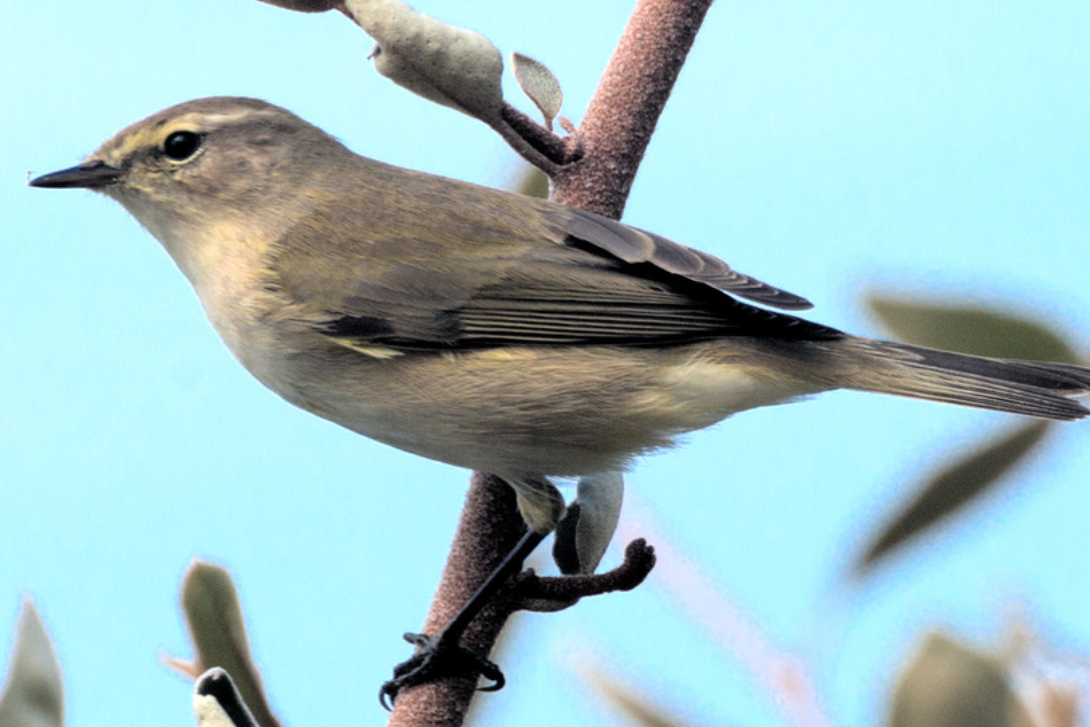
<question>The blurred leaf at <952, 490> is how far from the camera? Report lengths in cm. Number only.</question>
<answer>23.4</answer>
